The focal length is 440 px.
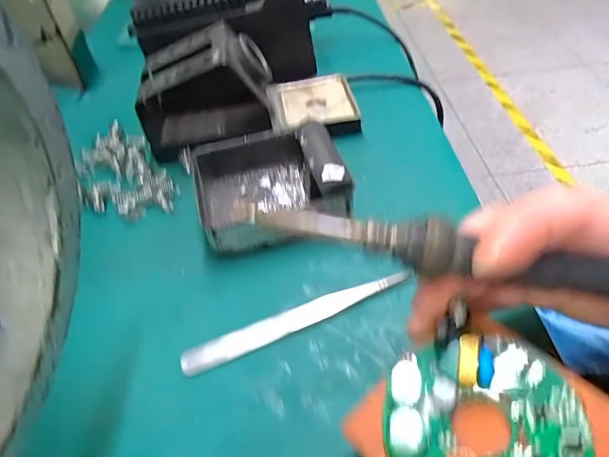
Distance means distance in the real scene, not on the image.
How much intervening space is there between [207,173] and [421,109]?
207mm

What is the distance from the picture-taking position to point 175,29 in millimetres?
348

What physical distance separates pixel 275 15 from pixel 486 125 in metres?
1.39

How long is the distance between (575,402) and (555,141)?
156.2 cm

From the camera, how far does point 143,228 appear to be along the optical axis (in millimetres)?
289

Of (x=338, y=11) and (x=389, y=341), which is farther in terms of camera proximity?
(x=338, y=11)

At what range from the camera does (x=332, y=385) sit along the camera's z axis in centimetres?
20.7

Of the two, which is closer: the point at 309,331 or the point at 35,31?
the point at 309,331

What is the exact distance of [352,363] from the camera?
0.21m

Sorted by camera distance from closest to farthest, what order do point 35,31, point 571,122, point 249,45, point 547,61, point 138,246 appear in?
point 138,246 → point 249,45 → point 35,31 → point 571,122 → point 547,61

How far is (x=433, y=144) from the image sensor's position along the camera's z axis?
0.42m

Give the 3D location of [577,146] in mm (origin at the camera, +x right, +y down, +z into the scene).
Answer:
(891, -267, 1429)

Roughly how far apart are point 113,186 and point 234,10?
165 millimetres

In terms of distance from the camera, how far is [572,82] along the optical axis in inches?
65.55

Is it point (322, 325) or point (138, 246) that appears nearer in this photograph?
point (322, 325)

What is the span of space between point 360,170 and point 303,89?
97mm

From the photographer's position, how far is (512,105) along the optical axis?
1596 mm

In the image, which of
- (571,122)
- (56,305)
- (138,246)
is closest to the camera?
(56,305)

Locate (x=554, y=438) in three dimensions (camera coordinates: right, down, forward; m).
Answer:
(0.082, 0.069, 0.144)

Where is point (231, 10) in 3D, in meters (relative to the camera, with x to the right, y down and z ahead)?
(-0.057, -0.171, 0.343)

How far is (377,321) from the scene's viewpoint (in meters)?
0.23

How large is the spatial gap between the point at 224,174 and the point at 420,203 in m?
0.22

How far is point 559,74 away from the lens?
171.1 cm
